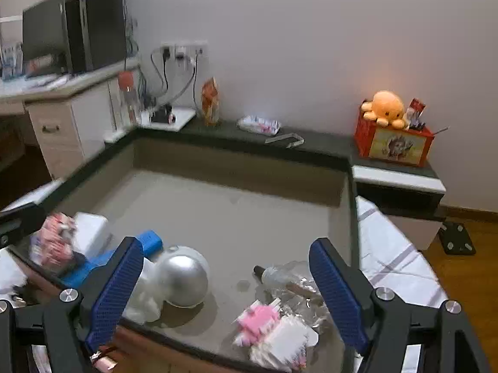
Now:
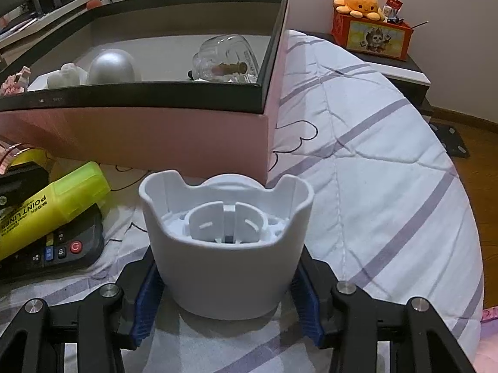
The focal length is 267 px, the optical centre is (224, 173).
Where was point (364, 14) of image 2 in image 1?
[390, 122]
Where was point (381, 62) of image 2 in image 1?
[401, 170]
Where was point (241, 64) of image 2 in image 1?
[318, 296]
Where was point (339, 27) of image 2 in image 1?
[364, 132]
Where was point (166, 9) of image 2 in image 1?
[221, 154]
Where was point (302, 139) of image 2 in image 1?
hidden
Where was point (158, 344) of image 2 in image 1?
out of view
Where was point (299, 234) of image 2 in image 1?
out of view
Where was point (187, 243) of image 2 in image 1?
out of view
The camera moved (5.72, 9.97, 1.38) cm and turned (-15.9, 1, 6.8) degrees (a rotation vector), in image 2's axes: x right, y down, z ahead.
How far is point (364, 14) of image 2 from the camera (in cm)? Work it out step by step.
Same point in image 1: (390, 122)
Lens distortion: too large to triangulate
Depth ≈ 78.9 cm
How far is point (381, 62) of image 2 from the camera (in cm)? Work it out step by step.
Same point in image 1: (401, 170)
Lens distortion: too large to triangulate
Depth ≈ 86.1 cm
